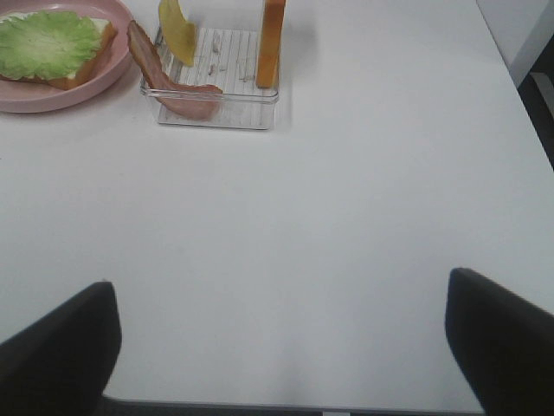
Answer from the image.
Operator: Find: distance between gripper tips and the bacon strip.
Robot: The fingertips are 34.4cm from the bacon strip.
